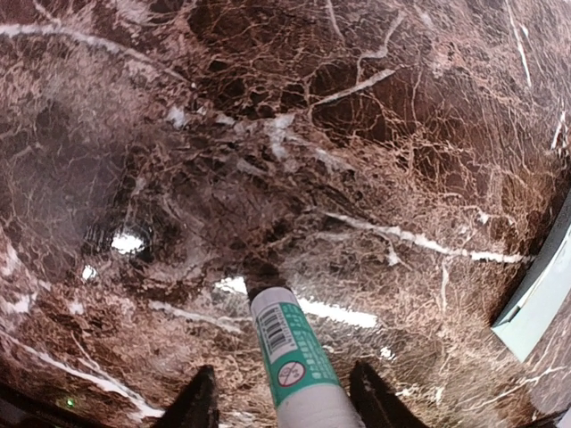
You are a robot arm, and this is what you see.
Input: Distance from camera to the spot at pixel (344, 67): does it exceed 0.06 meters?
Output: yes
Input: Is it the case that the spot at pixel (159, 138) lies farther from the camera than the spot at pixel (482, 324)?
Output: no
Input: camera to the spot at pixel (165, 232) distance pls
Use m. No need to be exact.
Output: That's 0.13 meters.
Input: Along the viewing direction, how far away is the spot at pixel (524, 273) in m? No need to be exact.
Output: Roughly 0.19 meters.
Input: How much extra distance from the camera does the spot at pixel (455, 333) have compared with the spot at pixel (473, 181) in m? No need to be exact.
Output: Just about 0.03 meters.
